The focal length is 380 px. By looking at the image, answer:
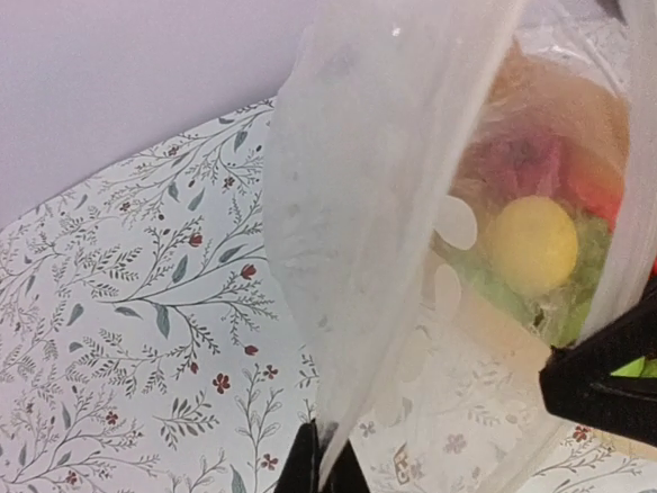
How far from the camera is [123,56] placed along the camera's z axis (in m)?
0.356

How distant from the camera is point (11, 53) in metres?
0.287

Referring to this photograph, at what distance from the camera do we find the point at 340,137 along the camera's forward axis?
39.8cm

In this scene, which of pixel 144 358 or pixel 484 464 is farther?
pixel 144 358

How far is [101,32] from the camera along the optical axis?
1.052 ft

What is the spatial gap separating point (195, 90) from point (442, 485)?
0.488 meters

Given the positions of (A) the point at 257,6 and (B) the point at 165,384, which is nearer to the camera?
(B) the point at 165,384

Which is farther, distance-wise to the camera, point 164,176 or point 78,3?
point 164,176

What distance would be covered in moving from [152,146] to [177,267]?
19.8 centimetres

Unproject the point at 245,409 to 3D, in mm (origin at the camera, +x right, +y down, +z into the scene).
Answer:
(-68, 135, 294)

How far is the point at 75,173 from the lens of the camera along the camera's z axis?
460 mm

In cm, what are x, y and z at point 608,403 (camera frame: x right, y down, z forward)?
(7.6, 4.2, 7.9)

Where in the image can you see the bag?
[392,181]

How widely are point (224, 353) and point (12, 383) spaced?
1.018ft

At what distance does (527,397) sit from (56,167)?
0.613 m

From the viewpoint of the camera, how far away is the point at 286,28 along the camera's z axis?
1.310 ft

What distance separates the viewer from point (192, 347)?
0.327 m

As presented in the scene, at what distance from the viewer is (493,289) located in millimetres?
299
